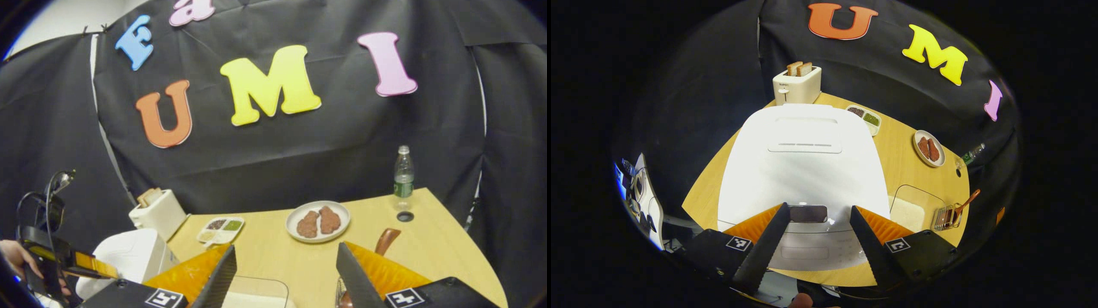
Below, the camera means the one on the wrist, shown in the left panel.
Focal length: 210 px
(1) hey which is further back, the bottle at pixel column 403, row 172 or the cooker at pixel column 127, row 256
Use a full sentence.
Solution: Of the pair the bottle at pixel column 403, row 172 and the cooker at pixel column 127, row 256, the one farther out is the bottle.
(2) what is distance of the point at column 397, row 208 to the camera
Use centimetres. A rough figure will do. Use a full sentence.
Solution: The camera is separated from the point at column 397, row 208 by 54 centimetres.
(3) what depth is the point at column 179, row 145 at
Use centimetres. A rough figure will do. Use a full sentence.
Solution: Along the camera's viewing axis, the point at column 179, row 145 is 87 centimetres out.
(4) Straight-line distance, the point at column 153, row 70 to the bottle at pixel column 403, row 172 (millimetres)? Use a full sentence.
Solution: The segment joining the point at column 153, row 70 and the bottle at pixel column 403, row 172 has a length of 1115 millimetres.
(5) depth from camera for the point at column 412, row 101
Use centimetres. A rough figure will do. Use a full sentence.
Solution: The range from the camera to the point at column 412, row 101 is 65 centimetres.
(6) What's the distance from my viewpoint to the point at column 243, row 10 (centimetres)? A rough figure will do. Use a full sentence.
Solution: From the viewpoint of this photo, the point at column 243, row 10 is 71 centimetres away.
